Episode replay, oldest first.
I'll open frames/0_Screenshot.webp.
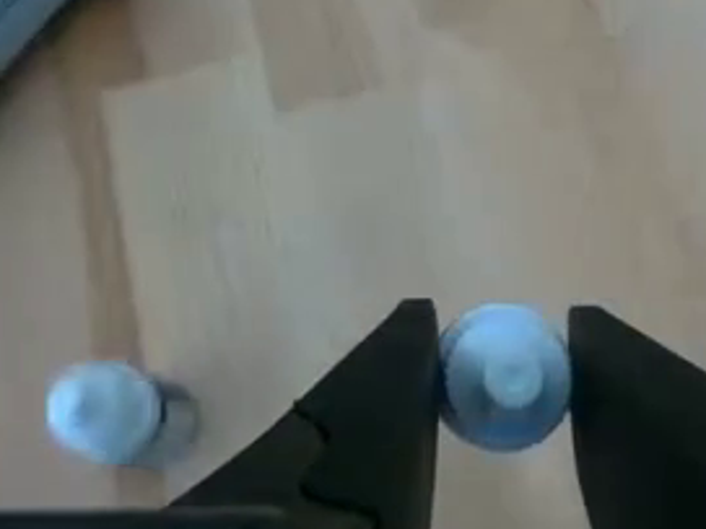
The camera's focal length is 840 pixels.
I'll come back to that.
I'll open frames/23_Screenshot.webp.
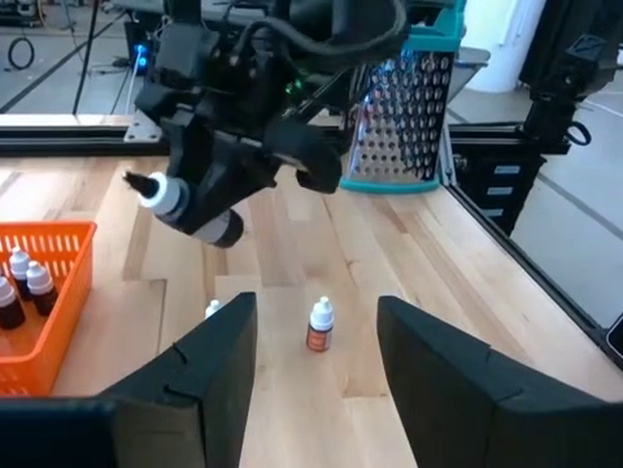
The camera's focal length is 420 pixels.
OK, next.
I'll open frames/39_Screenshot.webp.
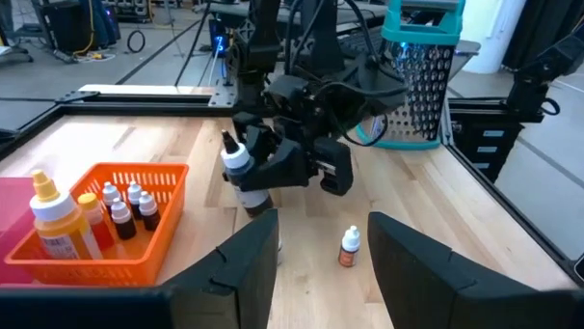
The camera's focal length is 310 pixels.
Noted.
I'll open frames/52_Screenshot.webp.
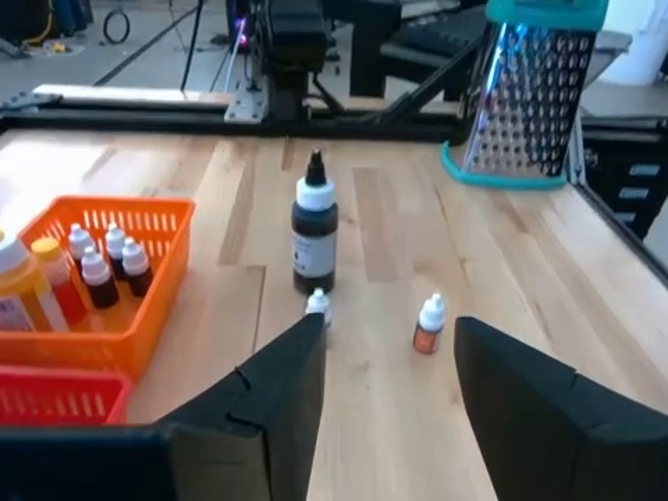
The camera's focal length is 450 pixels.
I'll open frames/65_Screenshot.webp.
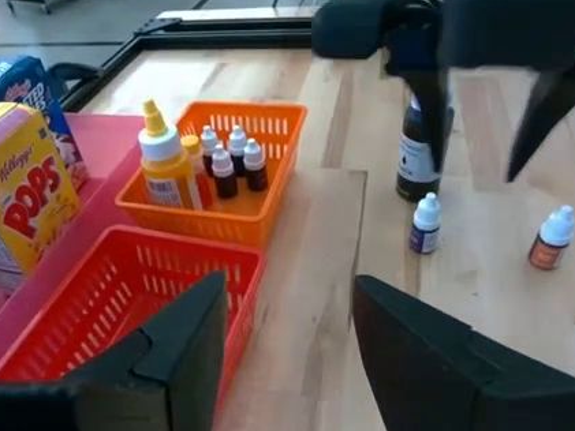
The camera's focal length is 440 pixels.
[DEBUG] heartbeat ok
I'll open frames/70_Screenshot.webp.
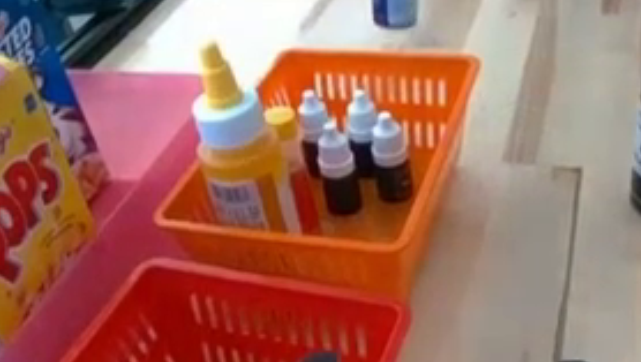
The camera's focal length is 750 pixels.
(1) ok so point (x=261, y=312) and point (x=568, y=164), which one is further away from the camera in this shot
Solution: point (x=568, y=164)
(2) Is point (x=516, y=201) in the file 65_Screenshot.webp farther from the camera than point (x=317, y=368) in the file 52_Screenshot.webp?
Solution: yes
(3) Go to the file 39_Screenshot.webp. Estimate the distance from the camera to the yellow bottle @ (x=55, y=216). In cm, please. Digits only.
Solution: 25.1
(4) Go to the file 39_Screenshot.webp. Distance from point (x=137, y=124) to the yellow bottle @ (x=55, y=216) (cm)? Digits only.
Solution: 37.1
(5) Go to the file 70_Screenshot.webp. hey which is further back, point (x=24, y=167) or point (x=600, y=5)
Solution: point (x=600, y=5)
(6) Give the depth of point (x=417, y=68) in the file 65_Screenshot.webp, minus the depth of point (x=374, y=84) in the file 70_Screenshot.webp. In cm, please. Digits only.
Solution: -17.6
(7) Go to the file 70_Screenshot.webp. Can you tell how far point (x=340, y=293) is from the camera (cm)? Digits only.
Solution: 26.6
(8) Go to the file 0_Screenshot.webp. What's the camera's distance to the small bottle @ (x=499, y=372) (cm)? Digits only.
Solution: 9.5
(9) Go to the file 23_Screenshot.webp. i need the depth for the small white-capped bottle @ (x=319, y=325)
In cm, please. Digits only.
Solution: 32.1
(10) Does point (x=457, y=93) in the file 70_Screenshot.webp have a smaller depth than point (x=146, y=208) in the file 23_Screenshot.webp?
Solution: yes
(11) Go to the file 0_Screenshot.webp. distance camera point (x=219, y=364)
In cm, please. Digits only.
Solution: 19.1
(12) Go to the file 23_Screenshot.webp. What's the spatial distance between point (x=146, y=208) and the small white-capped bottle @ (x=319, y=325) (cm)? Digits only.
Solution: 27.7
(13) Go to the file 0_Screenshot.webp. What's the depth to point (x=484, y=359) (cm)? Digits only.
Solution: 9.6
